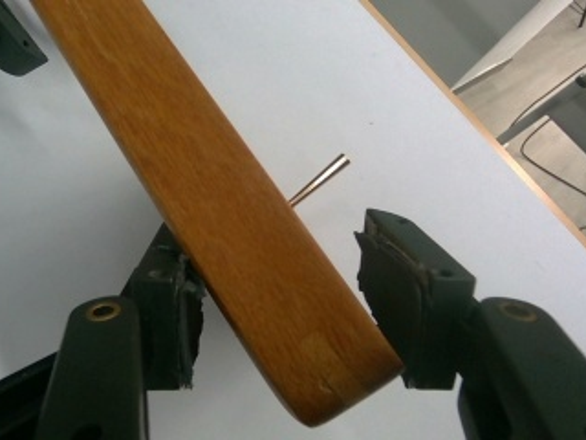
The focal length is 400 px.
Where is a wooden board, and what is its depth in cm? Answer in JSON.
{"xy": [325, 358], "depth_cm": 7.2}
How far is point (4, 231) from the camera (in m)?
0.188
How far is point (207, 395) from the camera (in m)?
0.186
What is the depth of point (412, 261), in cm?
8.0
